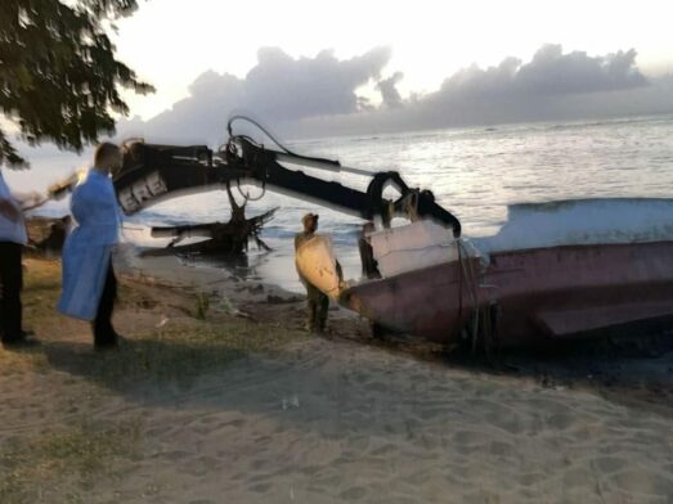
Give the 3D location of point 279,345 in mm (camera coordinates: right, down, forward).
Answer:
(-554, 918, 6719)

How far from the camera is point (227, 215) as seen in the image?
30157 millimetres

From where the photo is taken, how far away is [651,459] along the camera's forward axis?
4.06 metres

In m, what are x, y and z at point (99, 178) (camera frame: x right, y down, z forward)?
(-1.96, -0.62, 5.76)

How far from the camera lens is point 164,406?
4.97m

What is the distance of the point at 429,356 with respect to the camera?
7.76 m

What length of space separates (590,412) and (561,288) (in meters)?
3.37

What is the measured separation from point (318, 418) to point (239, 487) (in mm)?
1093

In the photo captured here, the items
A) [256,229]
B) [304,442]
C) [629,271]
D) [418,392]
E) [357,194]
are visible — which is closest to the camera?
[304,442]

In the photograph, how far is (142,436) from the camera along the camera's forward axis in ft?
14.6

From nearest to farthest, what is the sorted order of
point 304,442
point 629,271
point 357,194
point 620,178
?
1. point 304,442
2. point 629,271
3. point 357,194
4. point 620,178

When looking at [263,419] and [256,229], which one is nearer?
[263,419]

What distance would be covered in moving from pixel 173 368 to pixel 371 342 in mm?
3069

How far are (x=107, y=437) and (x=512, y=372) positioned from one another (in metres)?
4.47

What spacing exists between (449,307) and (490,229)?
1298 mm

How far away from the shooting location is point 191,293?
40.2 feet

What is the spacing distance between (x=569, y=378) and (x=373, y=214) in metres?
3.79

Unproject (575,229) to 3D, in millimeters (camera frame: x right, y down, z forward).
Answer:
(3008, -283, 8371)

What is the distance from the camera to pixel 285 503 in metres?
3.57

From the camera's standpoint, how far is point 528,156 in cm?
5468

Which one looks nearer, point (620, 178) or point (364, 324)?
point (364, 324)

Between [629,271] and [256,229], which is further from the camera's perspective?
[256,229]

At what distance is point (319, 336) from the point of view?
7.50 meters
